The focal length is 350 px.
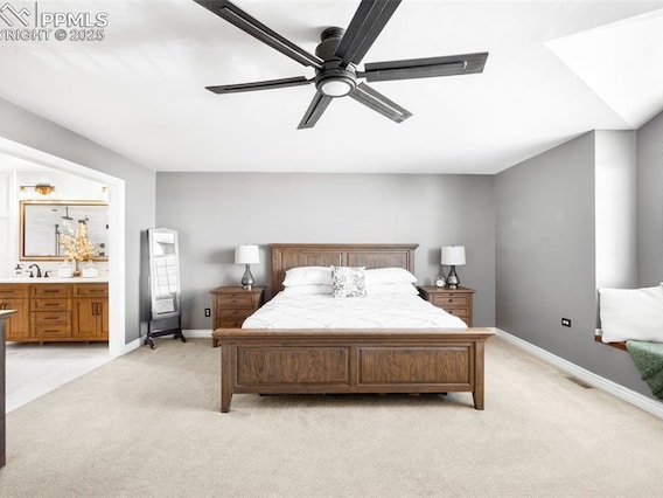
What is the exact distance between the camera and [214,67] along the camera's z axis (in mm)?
2278

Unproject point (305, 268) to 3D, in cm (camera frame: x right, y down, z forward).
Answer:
(-35, 26, 474)

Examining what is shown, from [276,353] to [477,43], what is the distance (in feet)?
8.14

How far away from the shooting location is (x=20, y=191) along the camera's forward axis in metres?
4.94

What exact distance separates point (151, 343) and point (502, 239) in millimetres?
4974

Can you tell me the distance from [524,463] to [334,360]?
4.48ft

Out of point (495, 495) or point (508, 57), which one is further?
point (508, 57)

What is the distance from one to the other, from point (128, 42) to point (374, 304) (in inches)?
110

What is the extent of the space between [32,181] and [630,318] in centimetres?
720

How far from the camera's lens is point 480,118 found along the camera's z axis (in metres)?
3.13

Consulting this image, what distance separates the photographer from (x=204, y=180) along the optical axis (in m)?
5.15

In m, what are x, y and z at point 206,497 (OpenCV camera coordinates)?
(-0.63, 1.24, 1.77)

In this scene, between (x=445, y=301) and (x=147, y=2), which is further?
(x=445, y=301)

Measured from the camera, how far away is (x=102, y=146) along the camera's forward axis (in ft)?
12.7

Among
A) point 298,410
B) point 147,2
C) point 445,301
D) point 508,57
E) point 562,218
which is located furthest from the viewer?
point 445,301

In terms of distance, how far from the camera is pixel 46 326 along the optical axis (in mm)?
4501

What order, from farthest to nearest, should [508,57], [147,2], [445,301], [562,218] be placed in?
1. [445,301]
2. [562,218]
3. [508,57]
4. [147,2]

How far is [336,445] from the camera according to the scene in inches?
87.6

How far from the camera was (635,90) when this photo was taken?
8.93ft

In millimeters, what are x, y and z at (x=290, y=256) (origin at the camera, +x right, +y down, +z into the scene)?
(-592, 110, 5049)

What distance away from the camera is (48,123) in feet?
10.1

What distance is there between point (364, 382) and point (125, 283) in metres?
3.25

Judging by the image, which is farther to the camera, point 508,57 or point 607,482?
point 508,57
